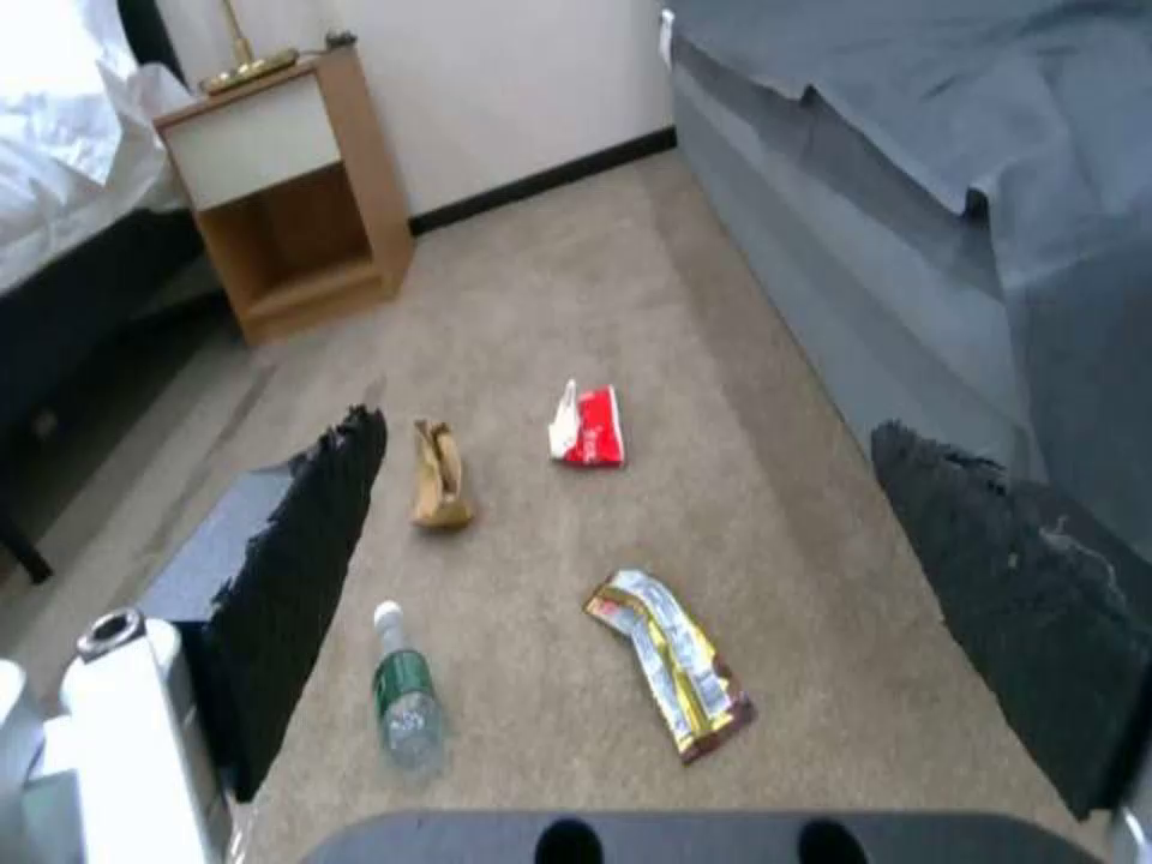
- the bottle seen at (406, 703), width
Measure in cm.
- Close to 5.6 cm.
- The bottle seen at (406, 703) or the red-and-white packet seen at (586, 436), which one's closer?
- Going with the bottle.
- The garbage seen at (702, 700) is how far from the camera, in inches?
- 21.0 in or so.
